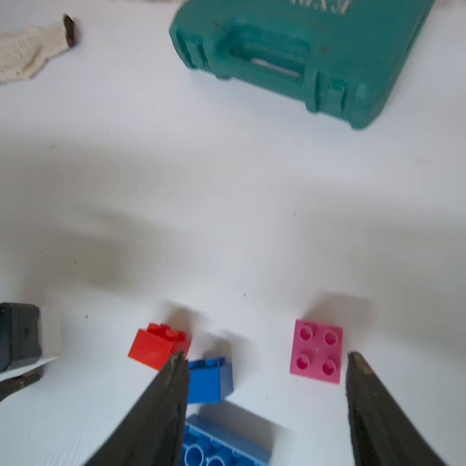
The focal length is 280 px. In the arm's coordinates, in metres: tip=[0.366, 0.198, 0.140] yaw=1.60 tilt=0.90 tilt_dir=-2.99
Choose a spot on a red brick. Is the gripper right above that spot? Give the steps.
Red brick: at (158, 348)
Spot straight below the gripper: (288, 362)
Offset right in the image ≈ -0.095 m
Offset up in the image ≈ 0.008 m
Image right, in the arm's axes = (cos(yaw), sin(yaw)) = (cos(1.60), sin(1.60)) = (-0.029, 1.000)
Image up, in the arm's axes = (-sin(yaw), cos(yaw)) = (-1.000, -0.029)
Move = offset right × image right + offset up × image up = -0.095 × (-0.029, 1.000) + 0.008 × (-1.000, -0.029) = (-0.005, -0.095) m
Target = tip + move = (0.366, 0.198) + (-0.005, -0.095) = (0.361, 0.103) m
Length of the move = √((-0.005)² + (-0.095)²) = 0.095 m
Lined up (within 0.02 m)? 0.095 ≥ 0.02, so no
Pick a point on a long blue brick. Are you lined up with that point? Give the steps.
Long blue brick: at (223, 444)
Spot straight below the gripper: (288, 362)
Offset right in the image ≈ -0.045 m
Offset up in the image ≈ -0.046 m
Image right, in the arm's axes = (cos(yaw), sin(yaw)) = (cos(1.60), sin(1.60)) = (-0.029, 1.000)
Image up, in the arm's axes = (-sin(yaw), cos(yaw)) = (-1.000, -0.029)
Move = offset right × image right + offset up × image up = -0.045 × (-0.029, 1.000) + (-0.046) × (-1.000, -0.029) = (0.047, -0.044) m
Target = tip + move = (0.366, 0.198) + (0.047, -0.044) = (0.413, 0.154) m
Length of the move = √(0.047² + (-0.044)²) = 0.064 m
Lined up (within 0.02 m)? 0.064 ≥ 0.02, so no
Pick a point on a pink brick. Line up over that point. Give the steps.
Pink brick: at (316, 351)
Spot straight below the gripper: (288, 362)
Offset right in the image ≈ 0.018 m
Offset up in the image ≈ 0.006 m
Image right, in the arm's axes = (cos(yaw), sin(yaw)) = (cos(1.60), sin(1.60)) = (-0.029, 1.000)
Image up, in the arm's axes = (-sin(yaw), cos(yaw)) = (-1.000, -0.029)
Move = offset right × image right + offset up × image up = 0.018 × (-0.029, 1.000) + 0.006 × (-1.000, -0.029) = (-0.007, 0.018) m
Target = tip + move = (0.366, 0.198) + (-0.007, 0.018) = (0.359, 0.216) m
Length of the move = √((-0.007)² + 0.018²) = 0.019 m
Lined up to begin with (within 0.02 m)? 0.019 < 0.02, so yes
